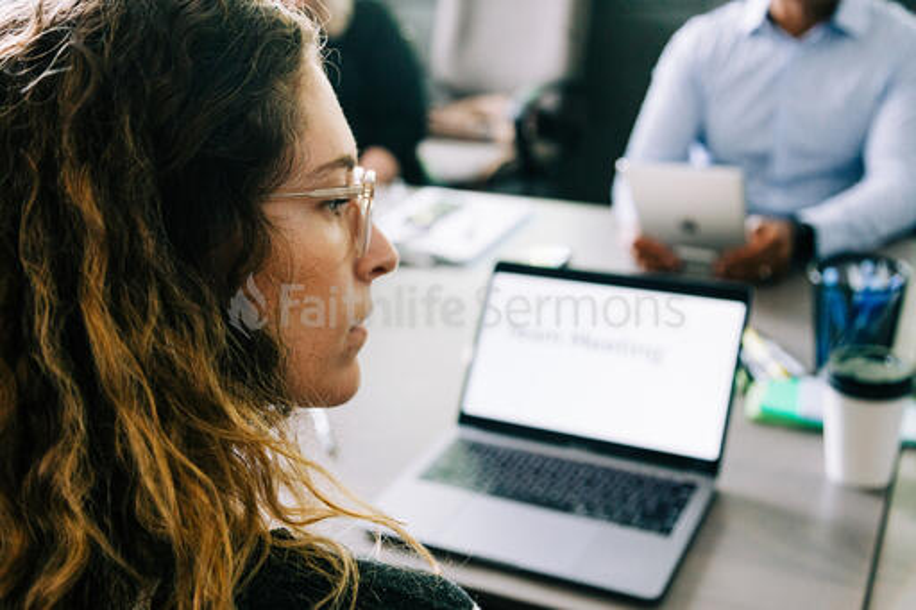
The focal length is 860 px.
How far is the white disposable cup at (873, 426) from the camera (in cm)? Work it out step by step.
Edges: (874, 347), (850, 488)
Physical size ≈ 16.8 cm
Size in the image = √((874 - 850)² + (488 - 347)²) = 143 px
Depth = focal length × physical size / size in the image = 860 × 16.8 / 143 = 101.0 cm
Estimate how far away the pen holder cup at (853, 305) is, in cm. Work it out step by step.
Edges: (819, 262), (819, 371)
Physical size ≈ 15.9 cm
Size in the image = 371 - 262 = 109 px
Depth = focal length × physical size / size in the image = 860 × 15.9 / 109 = 125.4 cm
